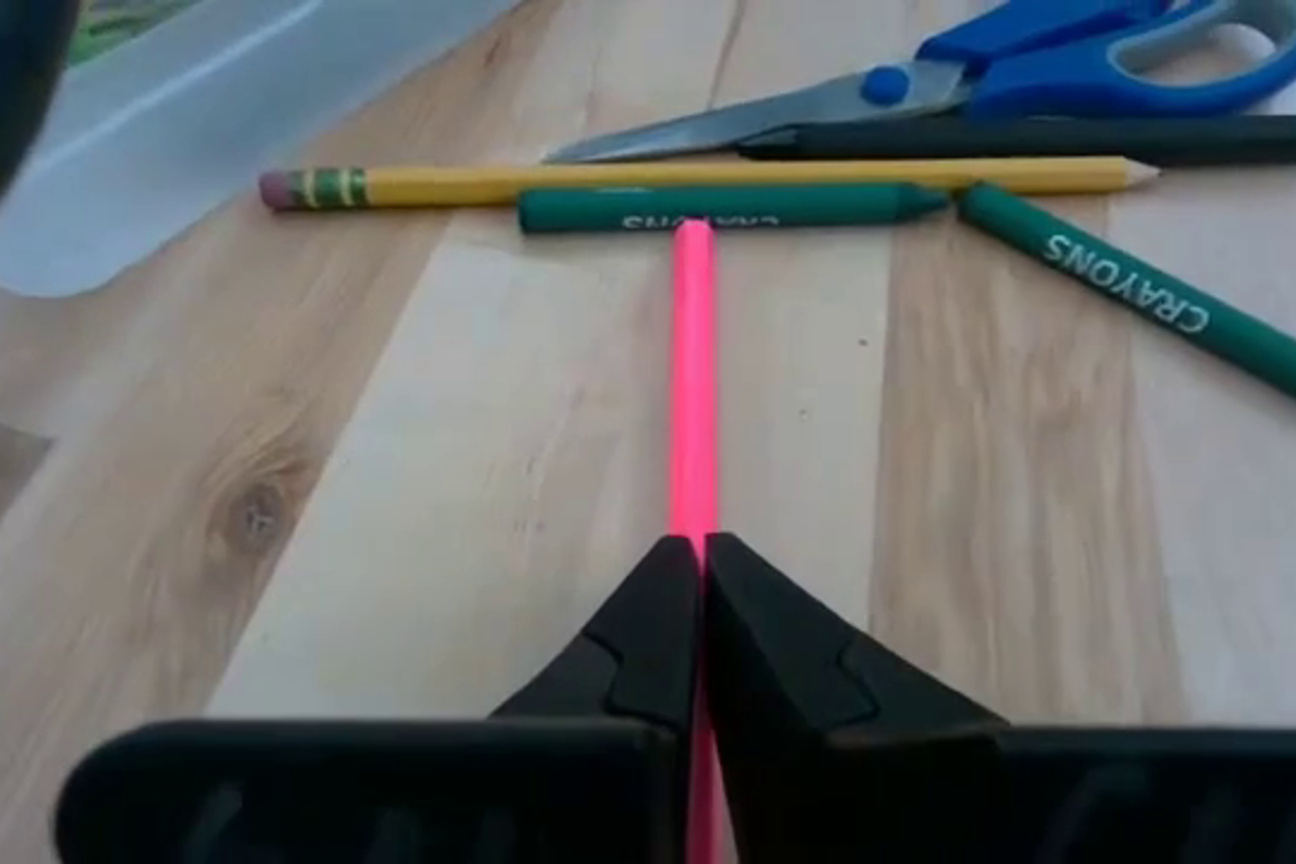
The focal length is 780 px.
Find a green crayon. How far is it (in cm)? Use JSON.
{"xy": [774, 205], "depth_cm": 13.0}
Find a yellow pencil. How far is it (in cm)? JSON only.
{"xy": [320, 188], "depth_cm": 13.0}
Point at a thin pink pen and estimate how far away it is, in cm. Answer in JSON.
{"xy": [692, 428], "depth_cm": 11.0}
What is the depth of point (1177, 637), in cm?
9.9
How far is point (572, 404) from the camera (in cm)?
11.5
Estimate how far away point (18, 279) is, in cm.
12.5
